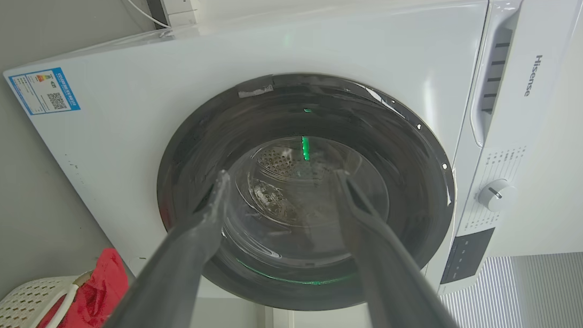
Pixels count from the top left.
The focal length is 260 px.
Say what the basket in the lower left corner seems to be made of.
Plastic, by the look of it.
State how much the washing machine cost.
Can't tell from the photo.
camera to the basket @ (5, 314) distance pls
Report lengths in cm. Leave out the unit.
35.3
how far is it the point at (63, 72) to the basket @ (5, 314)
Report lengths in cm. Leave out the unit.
38.1
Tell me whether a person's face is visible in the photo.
No, there is no face visible in the photo.
